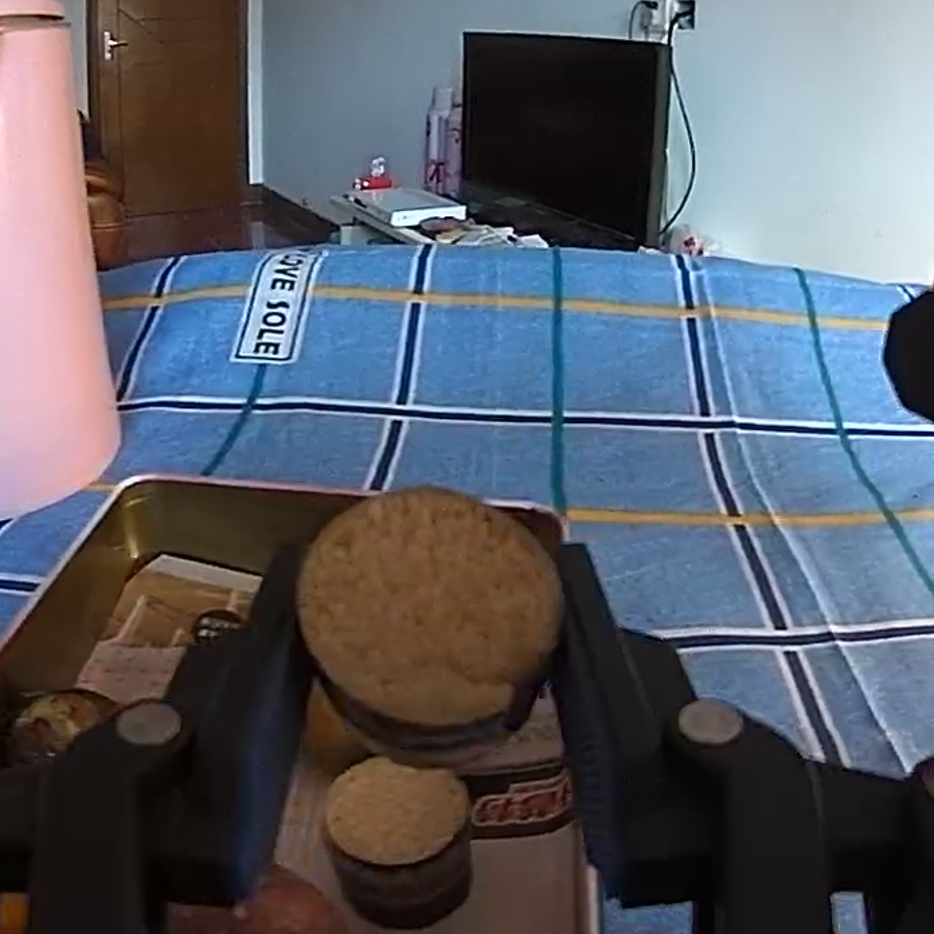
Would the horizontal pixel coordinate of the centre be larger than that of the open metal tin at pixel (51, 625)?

Yes

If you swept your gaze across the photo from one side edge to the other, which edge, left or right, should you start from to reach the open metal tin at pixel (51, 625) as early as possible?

Left

